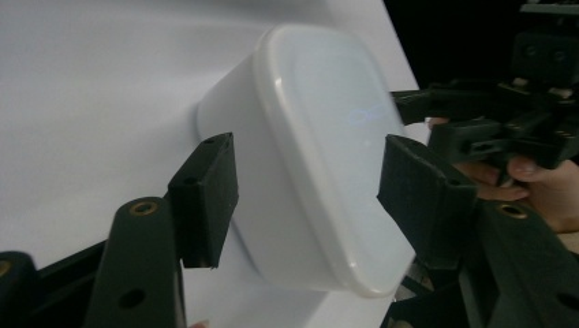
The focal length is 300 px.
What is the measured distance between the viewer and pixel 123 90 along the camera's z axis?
0.435ft

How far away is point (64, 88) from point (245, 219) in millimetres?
94

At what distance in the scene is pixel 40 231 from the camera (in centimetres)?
9.7

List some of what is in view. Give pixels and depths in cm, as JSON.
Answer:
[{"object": "container", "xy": [314, 156], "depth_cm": 11.3}]

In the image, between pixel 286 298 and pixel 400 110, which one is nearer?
pixel 286 298

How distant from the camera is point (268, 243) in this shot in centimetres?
14.3

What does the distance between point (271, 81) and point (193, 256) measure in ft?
0.215

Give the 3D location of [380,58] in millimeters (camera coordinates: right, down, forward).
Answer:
(127, -148, 413)

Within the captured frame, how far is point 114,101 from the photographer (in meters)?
0.128

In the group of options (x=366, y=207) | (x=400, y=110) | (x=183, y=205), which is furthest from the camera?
(x=400, y=110)

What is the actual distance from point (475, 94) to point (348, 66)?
12.7 cm

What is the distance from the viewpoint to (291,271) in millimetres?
138

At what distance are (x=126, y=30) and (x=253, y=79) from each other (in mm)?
78

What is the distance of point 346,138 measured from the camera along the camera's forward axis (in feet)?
0.443

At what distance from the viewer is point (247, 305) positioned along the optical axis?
14.6 cm

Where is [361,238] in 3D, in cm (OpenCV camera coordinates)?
(2.9, 3.0, 11.9)

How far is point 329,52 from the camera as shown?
14.7 cm

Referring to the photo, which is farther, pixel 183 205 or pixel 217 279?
pixel 217 279
